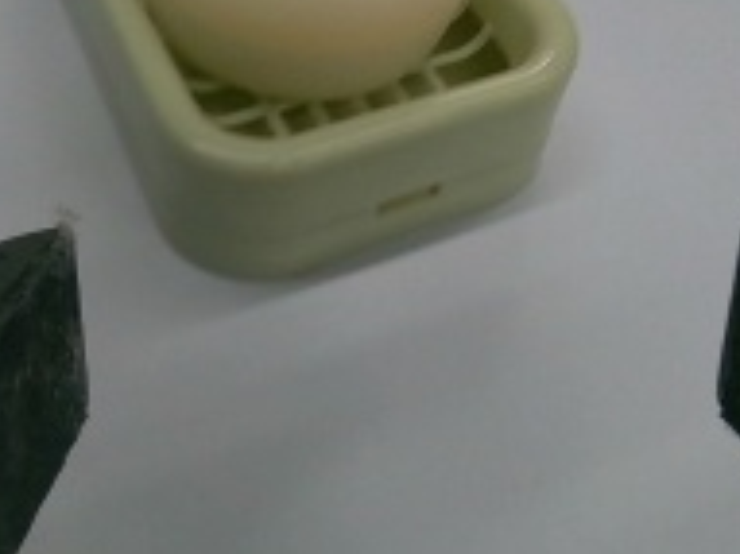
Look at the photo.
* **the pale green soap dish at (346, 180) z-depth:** 0.15 m
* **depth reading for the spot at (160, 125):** 0.14 m
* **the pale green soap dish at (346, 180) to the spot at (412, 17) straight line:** 0.03 m
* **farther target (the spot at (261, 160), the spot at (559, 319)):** the spot at (559, 319)
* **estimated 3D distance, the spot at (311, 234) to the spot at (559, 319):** 0.05 m
